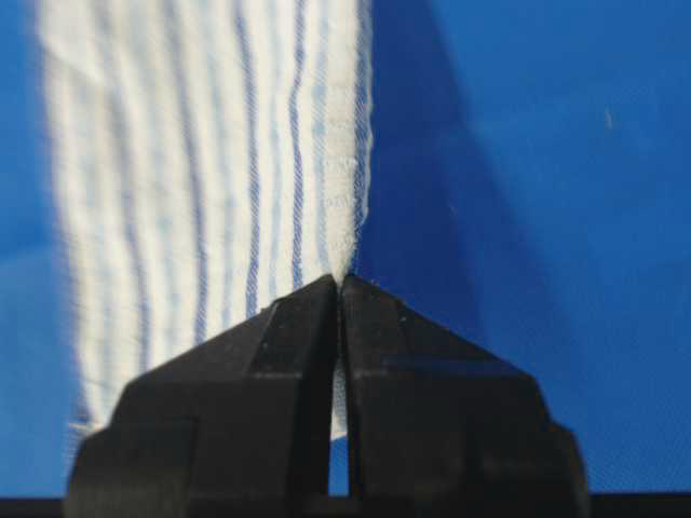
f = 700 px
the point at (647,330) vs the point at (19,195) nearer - The point at (647,330)
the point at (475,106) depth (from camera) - 236 mm
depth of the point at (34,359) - 249 mm
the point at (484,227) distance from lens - 228 mm
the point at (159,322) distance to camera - 241 mm
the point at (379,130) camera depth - 240 mm
